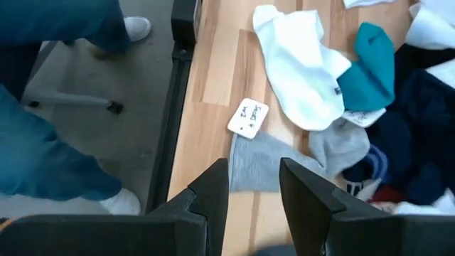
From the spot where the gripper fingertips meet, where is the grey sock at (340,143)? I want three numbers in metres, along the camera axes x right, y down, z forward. (0.117, -0.002, 0.158)
